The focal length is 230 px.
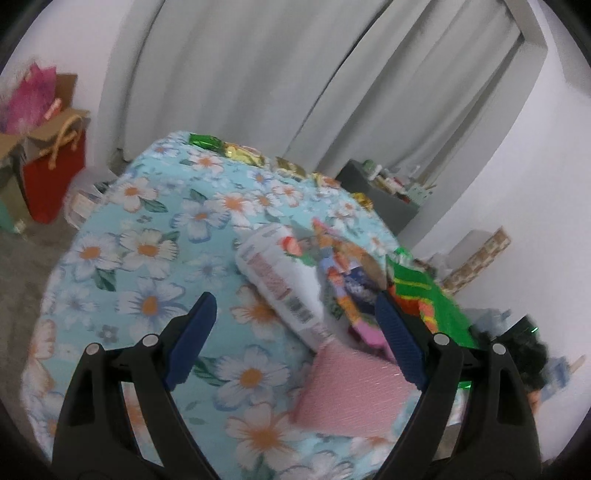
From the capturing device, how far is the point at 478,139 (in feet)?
3.774

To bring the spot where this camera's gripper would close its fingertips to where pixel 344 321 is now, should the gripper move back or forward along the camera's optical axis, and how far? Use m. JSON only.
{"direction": "forward", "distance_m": 0.059}

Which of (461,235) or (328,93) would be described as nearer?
(328,93)

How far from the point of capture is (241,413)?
13.0cm

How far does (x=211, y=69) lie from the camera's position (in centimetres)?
74.9

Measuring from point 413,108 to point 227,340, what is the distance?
1.552m

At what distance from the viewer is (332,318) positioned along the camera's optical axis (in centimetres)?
19.0

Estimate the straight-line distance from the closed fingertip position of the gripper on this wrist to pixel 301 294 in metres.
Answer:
0.068

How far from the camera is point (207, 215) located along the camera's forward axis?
10.49 inches

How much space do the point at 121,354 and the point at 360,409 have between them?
6.97 inches

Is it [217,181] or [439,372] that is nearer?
[439,372]

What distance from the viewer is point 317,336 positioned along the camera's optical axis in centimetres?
19.3

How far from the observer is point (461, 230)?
5.143 ft

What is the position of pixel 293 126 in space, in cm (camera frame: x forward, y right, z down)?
(105.7, -1.9, -54.5)

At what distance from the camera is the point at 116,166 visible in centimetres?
83.4

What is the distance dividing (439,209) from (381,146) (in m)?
0.627

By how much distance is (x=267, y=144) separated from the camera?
1.089 meters

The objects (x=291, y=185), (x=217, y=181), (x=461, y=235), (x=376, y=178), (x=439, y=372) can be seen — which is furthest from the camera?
(x=461, y=235)

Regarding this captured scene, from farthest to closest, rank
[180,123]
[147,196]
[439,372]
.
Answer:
[180,123] > [147,196] > [439,372]

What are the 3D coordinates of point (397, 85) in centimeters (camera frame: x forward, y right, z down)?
(90.3, 52.0, -77.7)

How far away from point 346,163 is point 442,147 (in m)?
0.852

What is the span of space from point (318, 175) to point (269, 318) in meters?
0.428

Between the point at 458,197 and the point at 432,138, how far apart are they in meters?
0.473

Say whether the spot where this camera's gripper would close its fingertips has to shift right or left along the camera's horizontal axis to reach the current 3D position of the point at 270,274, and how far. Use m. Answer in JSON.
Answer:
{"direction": "left", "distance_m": 0.024}

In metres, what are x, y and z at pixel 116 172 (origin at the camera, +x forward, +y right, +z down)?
(0.816, -0.877, -0.303)

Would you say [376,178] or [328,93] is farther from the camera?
[376,178]

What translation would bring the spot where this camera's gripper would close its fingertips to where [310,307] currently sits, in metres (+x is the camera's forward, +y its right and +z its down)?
(0.062, 0.012, 0.029)
